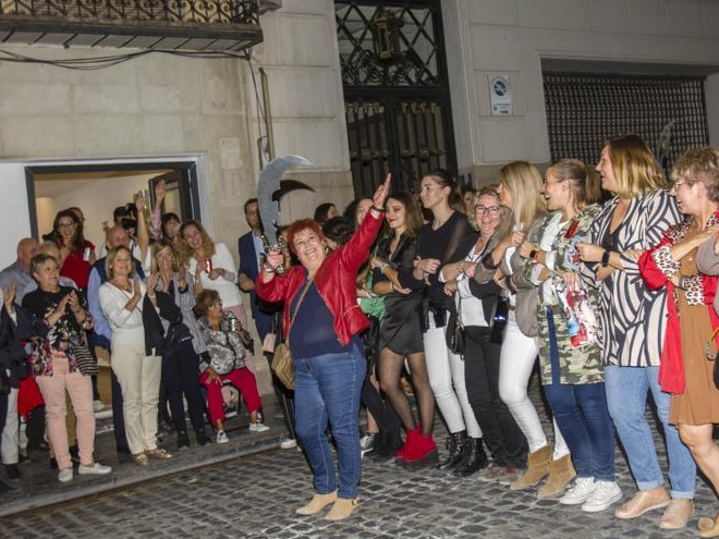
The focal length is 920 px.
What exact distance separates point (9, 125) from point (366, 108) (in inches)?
193

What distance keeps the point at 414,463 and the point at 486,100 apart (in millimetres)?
7866

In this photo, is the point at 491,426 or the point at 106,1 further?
the point at 106,1

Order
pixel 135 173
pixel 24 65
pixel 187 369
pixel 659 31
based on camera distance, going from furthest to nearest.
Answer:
pixel 659 31 → pixel 135 173 → pixel 24 65 → pixel 187 369

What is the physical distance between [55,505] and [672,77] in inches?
519

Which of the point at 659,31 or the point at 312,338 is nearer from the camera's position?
the point at 312,338

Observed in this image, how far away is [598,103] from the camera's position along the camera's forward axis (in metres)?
15.7

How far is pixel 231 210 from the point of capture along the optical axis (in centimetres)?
1185

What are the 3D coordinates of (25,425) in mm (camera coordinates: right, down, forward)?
(-3463, 1616, 9550)

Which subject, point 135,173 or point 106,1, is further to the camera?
point 135,173

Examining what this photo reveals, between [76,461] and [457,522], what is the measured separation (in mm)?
4407

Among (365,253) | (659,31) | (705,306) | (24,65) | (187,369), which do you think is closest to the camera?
(705,306)

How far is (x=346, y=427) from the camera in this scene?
6.00 metres

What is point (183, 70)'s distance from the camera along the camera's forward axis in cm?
1169

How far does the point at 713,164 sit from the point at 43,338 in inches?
229

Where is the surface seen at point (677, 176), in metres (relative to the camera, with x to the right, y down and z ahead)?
(1.66, -0.48, 4.85)

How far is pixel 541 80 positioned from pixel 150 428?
8646 mm

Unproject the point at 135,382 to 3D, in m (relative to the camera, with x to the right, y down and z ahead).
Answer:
(-2.07, 1.05, 8.53)

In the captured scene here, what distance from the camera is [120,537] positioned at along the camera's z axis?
632 centimetres

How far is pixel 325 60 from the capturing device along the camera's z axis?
12426 millimetres

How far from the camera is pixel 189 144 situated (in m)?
11.7

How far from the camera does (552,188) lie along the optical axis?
5.69 metres

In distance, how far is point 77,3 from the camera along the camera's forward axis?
1051 centimetres
